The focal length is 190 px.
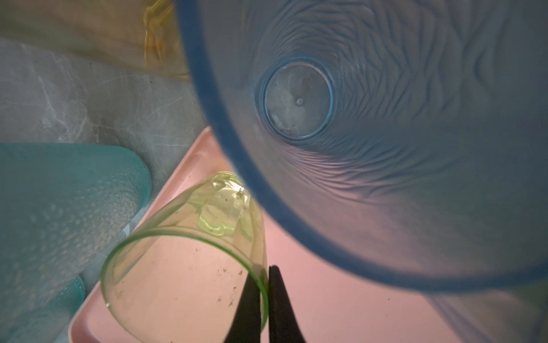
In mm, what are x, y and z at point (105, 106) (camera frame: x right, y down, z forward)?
(-131, -45, 154)

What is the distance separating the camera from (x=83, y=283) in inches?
7.36

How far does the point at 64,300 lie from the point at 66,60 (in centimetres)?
19.0

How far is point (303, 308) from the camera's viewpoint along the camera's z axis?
196 mm

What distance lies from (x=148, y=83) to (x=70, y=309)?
206 mm

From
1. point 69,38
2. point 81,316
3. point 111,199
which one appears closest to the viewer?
point 111,199

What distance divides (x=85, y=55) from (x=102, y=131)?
0.176 feet

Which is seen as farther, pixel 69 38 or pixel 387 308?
pixel 387 308

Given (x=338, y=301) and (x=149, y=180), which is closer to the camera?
(x=149, y=180)

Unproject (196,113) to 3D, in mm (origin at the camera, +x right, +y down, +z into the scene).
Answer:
(-59, -41, 158)

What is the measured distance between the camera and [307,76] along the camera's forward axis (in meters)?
0.152

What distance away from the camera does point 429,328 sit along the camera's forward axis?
0.206m

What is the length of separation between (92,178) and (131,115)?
6.4cm

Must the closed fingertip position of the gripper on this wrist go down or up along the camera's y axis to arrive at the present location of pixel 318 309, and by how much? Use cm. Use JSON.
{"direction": "down", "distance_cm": 8.5}

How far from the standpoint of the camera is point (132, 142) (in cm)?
16.1

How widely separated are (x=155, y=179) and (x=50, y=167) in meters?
0.077

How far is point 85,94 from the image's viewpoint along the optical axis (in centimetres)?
15.2

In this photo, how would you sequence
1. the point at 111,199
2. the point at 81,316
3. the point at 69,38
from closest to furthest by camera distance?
1. the point at 111,199
2. the point at 69,38
3. the point at 81,316

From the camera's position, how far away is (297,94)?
0.155 metres

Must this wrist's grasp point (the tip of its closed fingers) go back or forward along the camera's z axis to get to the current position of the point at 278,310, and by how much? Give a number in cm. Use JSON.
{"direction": "back", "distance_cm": 2.8}

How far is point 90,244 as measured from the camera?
105mm

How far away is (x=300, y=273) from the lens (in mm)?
187

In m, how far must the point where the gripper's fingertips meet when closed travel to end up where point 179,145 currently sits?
0.122

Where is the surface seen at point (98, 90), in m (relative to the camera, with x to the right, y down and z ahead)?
(-0.134, -0.057, 0.152)

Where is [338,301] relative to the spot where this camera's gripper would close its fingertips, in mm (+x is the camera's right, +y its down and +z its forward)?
(71, 76, 100)

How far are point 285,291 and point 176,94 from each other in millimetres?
151
